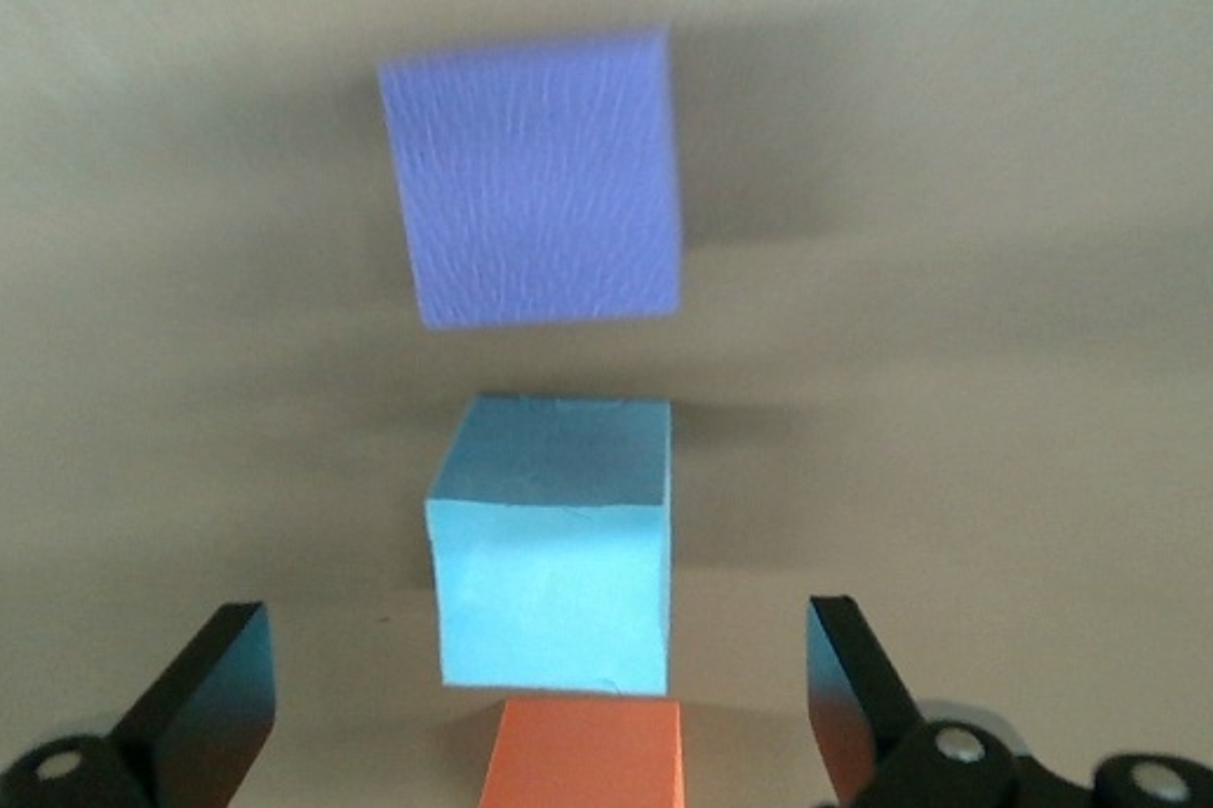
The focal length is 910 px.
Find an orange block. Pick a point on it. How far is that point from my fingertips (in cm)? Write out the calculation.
Where the fingertips would meet: pixel (540, 616), depth ≈ 16.4 cm
Orange block: pixel (586, 769), depth ≈ 30.0 cm
Ahead = object depth − fingertip depth = 30.0 − 16.4 = 13.6 cm
Right of the fingertips ≈ 0.6 cm
Down from the fingertips ≈ 10.1 cm
Straight-line distance = √(ahead² + right² + down²) = √(13.6² + 0.6² + 10.1²) = 17.0 cm
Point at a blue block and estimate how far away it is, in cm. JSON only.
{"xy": [551, 503], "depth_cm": 22.8}
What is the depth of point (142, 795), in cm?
9.9
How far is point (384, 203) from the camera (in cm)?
26.5
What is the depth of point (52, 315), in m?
0.29
